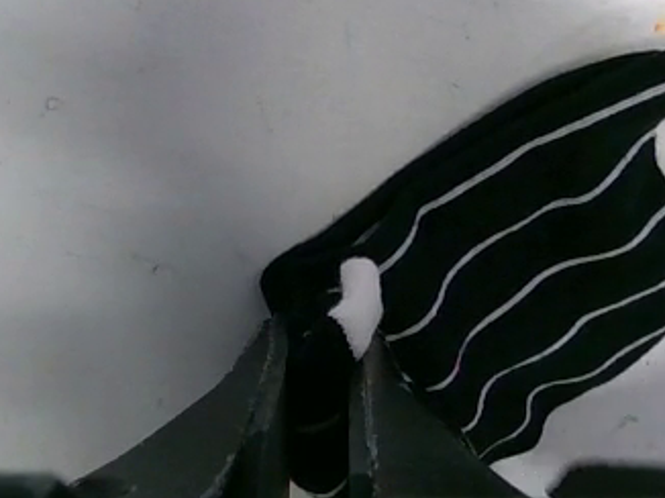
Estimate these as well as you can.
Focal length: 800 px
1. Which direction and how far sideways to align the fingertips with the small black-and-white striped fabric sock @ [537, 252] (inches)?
right by 1.7
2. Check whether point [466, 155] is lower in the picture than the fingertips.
no
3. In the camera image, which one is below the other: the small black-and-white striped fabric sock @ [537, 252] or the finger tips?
the finger tips
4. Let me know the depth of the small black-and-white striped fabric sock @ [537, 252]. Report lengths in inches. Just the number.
6.8
